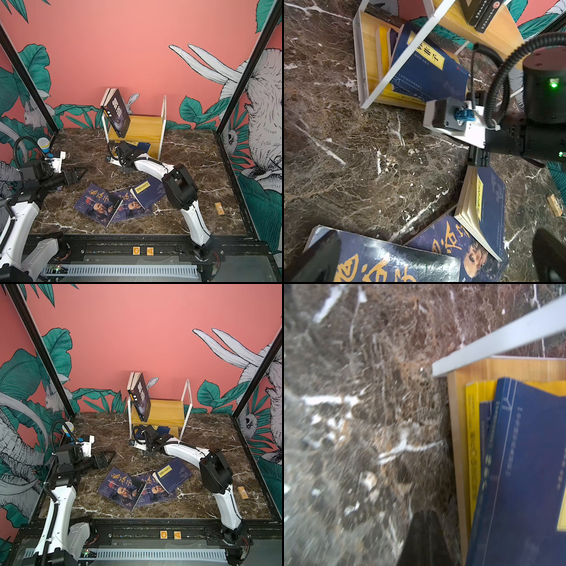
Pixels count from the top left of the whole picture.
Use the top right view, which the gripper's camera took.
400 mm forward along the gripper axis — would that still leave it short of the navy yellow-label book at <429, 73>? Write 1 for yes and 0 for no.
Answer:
0
